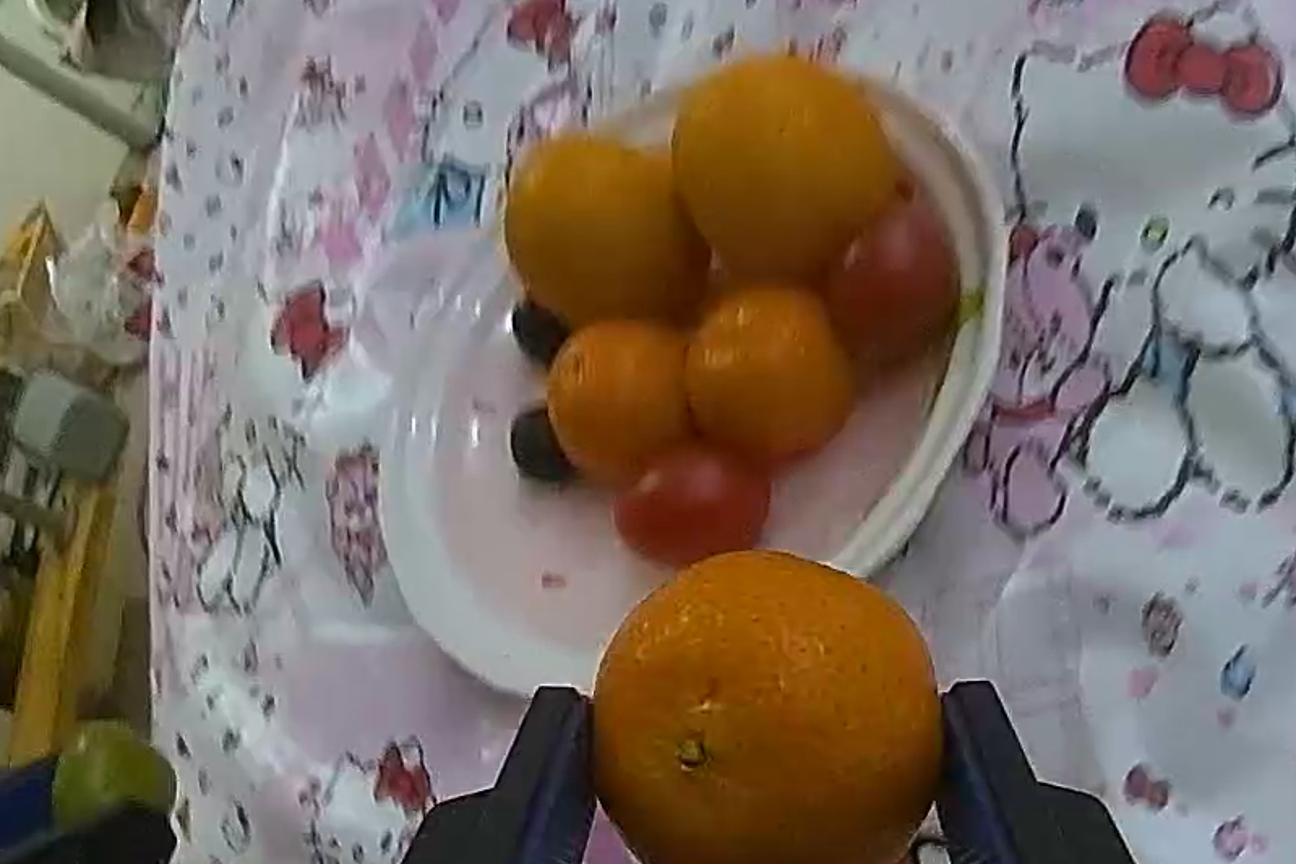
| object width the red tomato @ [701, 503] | 3.3 cm |
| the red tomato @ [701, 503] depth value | 23.7 cm |
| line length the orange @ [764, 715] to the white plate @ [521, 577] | 18.2 cm |
